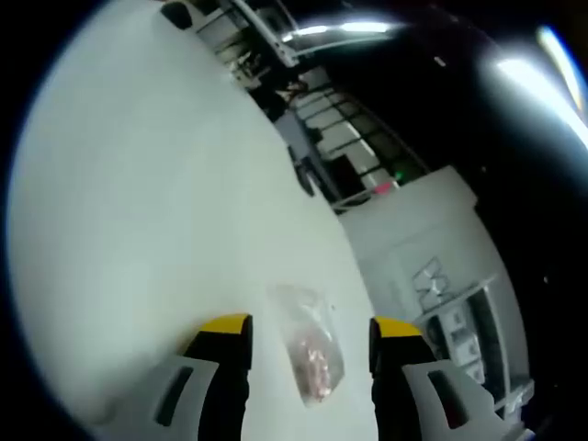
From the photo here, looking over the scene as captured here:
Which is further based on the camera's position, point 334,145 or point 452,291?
point 334,145

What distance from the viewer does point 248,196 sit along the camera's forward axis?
8.29 inches

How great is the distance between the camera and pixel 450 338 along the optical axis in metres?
1.22

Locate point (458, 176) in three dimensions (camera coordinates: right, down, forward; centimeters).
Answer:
(236.4, -80.9, 225.6)

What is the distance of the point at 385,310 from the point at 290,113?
114.59 inches

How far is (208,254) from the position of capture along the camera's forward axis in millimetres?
120

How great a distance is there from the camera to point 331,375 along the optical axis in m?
0.14

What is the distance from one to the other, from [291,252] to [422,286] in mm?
2475

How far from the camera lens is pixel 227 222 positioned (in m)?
0.15

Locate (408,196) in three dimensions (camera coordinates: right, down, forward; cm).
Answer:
(148.0, -47.7, 252.6)

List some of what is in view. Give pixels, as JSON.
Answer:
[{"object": "clear resealable bag", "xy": [307, 345]}]

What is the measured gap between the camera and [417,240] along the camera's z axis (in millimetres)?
2311

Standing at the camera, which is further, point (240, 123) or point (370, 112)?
point (370, 112)

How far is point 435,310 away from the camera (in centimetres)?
140.5

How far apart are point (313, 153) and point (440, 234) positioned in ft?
6.44

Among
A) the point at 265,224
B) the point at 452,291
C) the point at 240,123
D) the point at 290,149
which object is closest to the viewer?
the point at 265,224

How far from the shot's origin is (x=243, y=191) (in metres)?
0.20

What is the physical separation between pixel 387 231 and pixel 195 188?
104.97 inches
